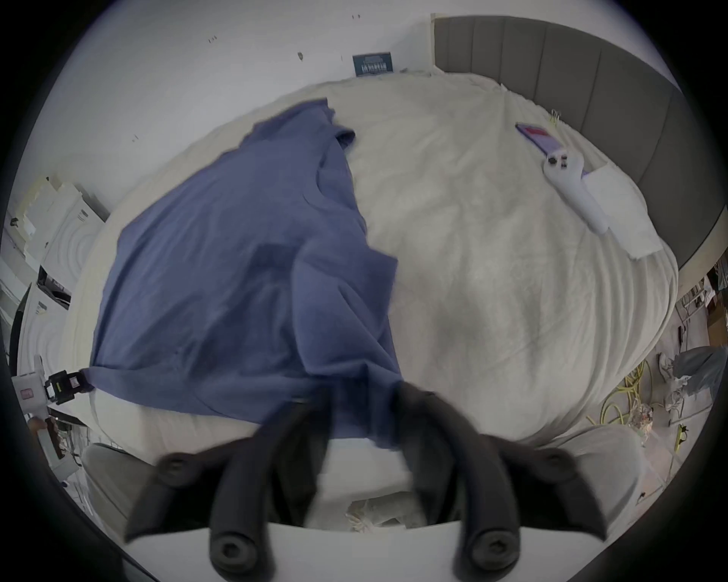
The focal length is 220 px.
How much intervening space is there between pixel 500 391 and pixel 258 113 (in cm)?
96.4

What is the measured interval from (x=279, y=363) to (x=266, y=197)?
19.6cm

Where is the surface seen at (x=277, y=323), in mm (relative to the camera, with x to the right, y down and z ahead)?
(-74, 27, 174)

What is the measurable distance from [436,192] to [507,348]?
178mm

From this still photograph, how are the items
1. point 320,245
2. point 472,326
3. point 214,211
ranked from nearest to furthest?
1. point 472,326
2. point 320,245
3. point 214,211

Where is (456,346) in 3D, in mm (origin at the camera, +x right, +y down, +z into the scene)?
(73, 44, 157)

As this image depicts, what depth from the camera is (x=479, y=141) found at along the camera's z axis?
9.92 inches

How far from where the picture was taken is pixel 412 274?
7.29 inches

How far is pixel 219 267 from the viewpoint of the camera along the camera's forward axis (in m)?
0.205

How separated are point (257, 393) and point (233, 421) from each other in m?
0.052

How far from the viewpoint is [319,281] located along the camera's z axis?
0.538 feet

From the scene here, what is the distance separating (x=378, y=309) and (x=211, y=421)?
208 millimetres

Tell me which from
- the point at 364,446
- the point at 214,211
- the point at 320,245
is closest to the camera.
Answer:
the point at 364,446

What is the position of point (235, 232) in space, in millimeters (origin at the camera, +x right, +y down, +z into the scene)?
(-153, -70, 221)

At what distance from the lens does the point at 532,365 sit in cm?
14.0

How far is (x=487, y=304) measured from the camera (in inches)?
6.51

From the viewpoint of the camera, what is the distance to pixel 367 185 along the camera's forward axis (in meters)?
0.239

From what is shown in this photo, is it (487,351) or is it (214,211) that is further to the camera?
(214,211)

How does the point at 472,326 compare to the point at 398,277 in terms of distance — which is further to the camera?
the point at 398,277

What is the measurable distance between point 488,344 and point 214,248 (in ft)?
1.008

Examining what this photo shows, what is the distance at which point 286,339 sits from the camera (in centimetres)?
16.9

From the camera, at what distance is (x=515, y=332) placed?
0.152 m
